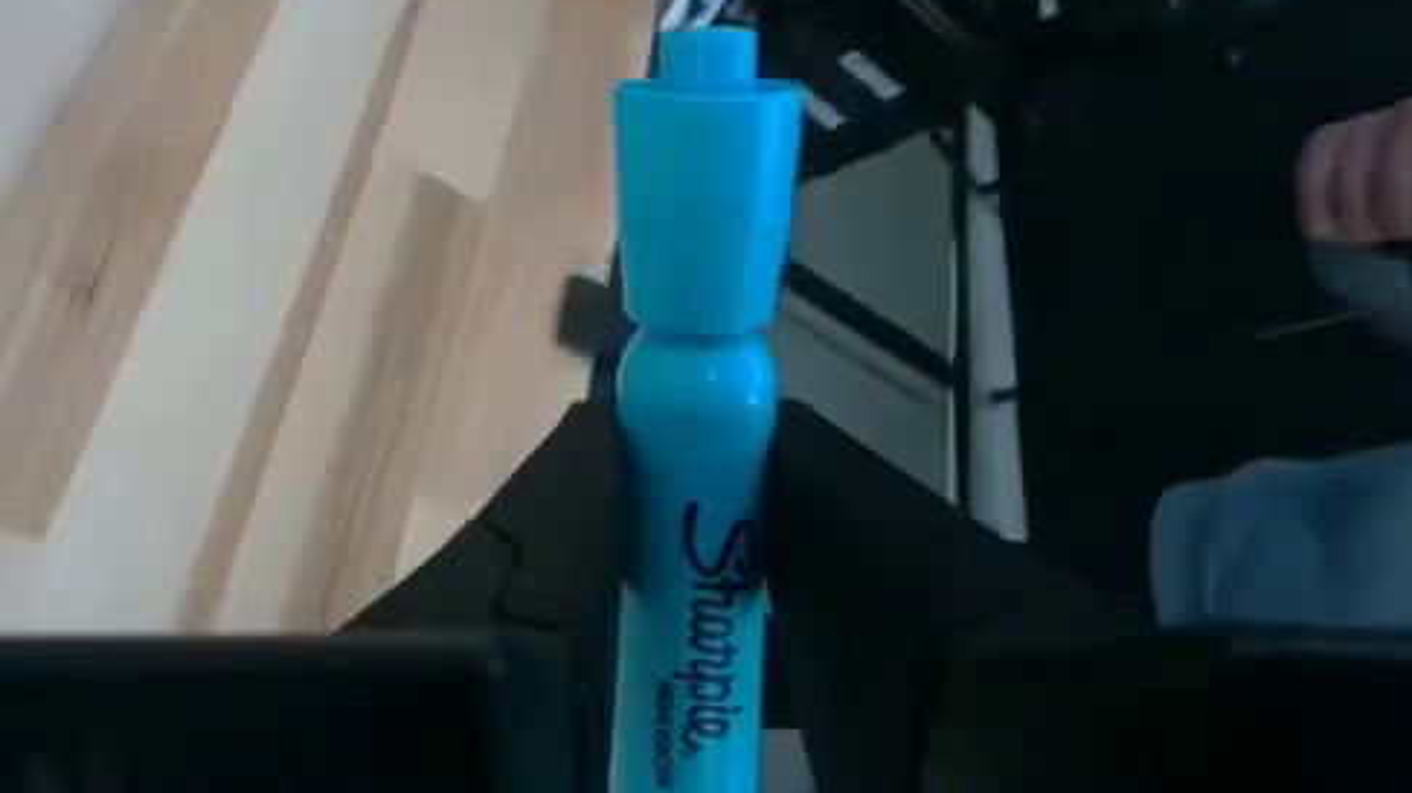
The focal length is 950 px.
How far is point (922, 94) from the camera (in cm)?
55.4
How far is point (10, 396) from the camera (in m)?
0.217
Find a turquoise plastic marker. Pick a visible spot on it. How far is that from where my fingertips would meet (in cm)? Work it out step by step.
Where the fingertips would meet: pixel (697, 450), depth: about 11.0 cm
Turquoise plastic marker: pixel (704, 117), depth: about 8.6 cm
Forward = object depth - fingertip depth = 8.6 - 11.0 = -2.4 cm
Right of the fingertips: about -0.2 cm
Down from the fingertips: about -3.4 cm
Total distance = sqrt(forward^2 + right^2 + down^2) = sqrt((-2.4)^2 + (-0.2)^2 + (-3.4)^2) = 4.2 cm
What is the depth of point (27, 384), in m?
0.220
